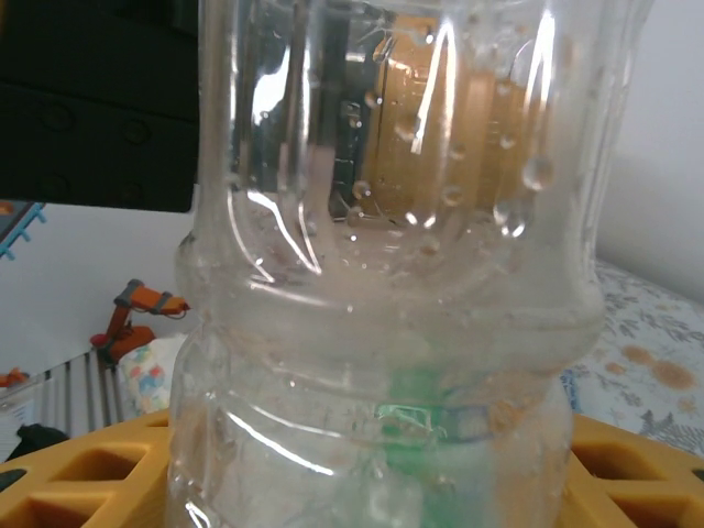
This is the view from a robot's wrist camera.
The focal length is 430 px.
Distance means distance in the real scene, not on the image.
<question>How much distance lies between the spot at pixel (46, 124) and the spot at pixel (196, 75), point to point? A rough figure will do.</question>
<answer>4 cm</answer>
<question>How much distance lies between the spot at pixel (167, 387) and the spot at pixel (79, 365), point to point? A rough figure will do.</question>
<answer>26 cm</answer>
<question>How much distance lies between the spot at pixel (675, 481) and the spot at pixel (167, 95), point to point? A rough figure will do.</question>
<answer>12 cm</answer>
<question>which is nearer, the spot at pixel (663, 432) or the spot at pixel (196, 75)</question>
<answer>The spot at pixel (196, 75)</answer>
